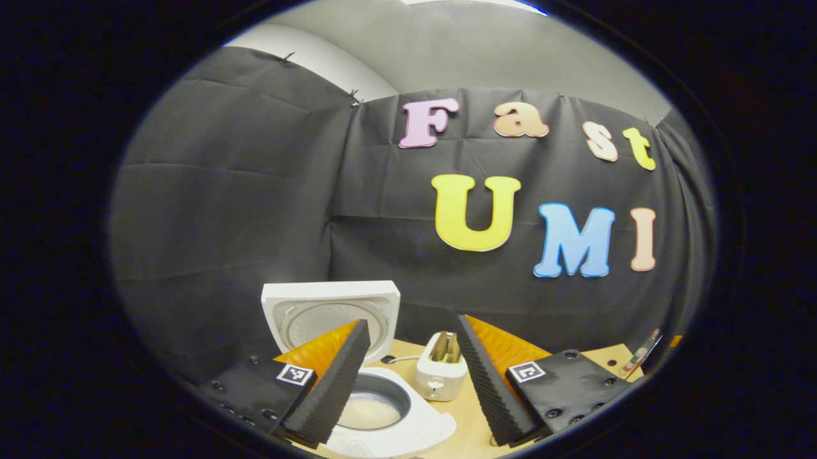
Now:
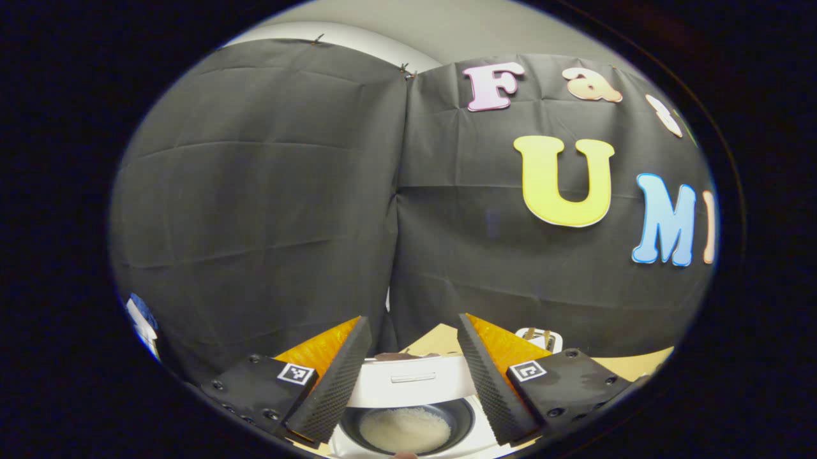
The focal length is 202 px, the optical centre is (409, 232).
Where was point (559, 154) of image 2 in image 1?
[469, 191]
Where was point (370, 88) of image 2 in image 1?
[317, 117]
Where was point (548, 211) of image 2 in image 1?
[456, 239]
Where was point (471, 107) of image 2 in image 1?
[401, 144]
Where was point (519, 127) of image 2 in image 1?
[440, 165]
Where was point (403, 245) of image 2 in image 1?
[334, 266]
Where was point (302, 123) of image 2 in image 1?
[253, 152]
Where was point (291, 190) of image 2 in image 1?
[240, 216]
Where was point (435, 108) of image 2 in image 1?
[371, 142]
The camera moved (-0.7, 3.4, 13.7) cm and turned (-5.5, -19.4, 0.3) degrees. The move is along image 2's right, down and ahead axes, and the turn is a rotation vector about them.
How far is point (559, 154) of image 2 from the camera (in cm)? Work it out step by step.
Match in image 1: (469, 191)
Lens distortion: too large to triangulate
Depth by eye ≈ 49.2 cm
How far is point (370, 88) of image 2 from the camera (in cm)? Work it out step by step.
Match in image 1: (317, 117)
Lens distortion: too large to triangulate
Depth by eye ≈ 72.6 cm
